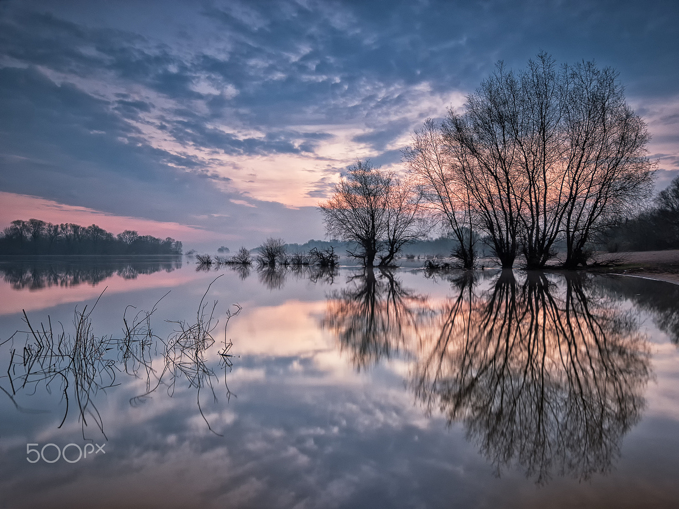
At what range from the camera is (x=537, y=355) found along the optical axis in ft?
14.6

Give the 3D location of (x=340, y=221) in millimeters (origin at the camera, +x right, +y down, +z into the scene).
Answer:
(86, -2687, 29016)

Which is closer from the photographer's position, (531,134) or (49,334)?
(49,334)

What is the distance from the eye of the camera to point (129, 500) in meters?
2.01

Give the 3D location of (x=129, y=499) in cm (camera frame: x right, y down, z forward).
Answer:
(-118, 138, 202)

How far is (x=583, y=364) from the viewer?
13.3 ft

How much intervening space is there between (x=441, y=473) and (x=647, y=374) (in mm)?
3100

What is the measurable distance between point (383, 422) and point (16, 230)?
86102mm

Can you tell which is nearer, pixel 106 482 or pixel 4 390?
pixel 106 482

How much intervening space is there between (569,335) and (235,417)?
16.3 feet

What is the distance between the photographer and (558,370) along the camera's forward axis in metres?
3.88

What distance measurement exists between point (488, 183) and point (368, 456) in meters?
21.3

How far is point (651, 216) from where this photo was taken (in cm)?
3953

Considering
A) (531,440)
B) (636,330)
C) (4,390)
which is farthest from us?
(636,330)

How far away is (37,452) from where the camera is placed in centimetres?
256

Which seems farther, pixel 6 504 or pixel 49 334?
pixel 49 334

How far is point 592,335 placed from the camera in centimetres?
545

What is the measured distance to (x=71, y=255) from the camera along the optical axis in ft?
230

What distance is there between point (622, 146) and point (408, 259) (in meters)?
35.9

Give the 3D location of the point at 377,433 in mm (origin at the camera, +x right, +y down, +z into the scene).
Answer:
(281, 1339, 2693)

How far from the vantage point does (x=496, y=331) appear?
5.88m

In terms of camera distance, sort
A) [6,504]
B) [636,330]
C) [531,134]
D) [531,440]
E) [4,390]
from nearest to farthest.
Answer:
[6,504] < [531,440] < [4,390] < [636,330] < [531,134]

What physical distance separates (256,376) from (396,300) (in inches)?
258
